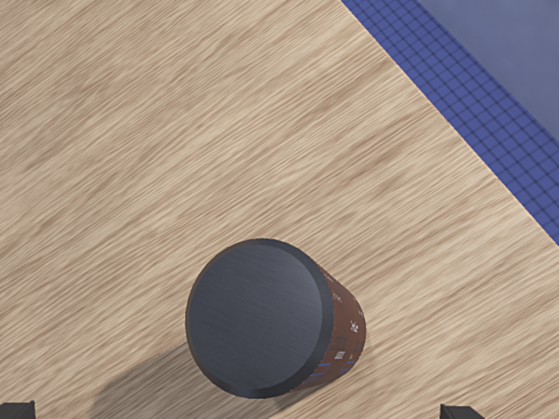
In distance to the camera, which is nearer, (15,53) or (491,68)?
(15,53)

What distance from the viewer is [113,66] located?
0.42 m

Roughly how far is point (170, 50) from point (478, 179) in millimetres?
277

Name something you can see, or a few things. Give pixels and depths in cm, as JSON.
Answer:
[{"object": "can", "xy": [271, 321], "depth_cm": 18.8}]

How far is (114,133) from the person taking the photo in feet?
1.31

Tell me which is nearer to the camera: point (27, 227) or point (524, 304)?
point (524, 304)

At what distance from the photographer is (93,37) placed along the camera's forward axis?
0.44 metres

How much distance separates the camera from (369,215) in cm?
31.4

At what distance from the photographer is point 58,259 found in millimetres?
377

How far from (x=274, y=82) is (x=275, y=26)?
0.173 feet

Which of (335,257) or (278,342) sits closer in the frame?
(278,342)

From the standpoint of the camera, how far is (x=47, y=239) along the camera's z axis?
38.7cm

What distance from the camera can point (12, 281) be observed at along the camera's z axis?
0.38 metres

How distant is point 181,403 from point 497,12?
2.844 ft

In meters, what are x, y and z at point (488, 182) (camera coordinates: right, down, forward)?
(0.134, -0.017, 0.298)

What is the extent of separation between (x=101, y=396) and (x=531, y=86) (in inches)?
36.03

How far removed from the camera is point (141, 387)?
32.5cm

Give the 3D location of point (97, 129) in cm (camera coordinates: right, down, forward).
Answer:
(-15.9, -7.0, 40.6)
